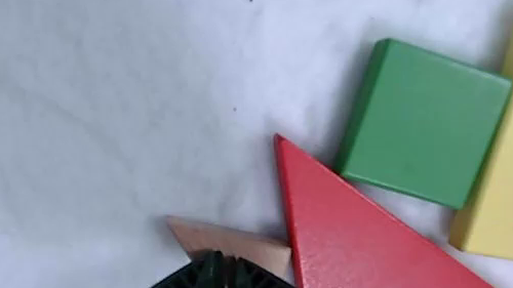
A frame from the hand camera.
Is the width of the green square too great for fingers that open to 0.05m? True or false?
False
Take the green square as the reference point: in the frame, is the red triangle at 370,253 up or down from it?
Down
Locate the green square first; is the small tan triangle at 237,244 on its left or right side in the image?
Left
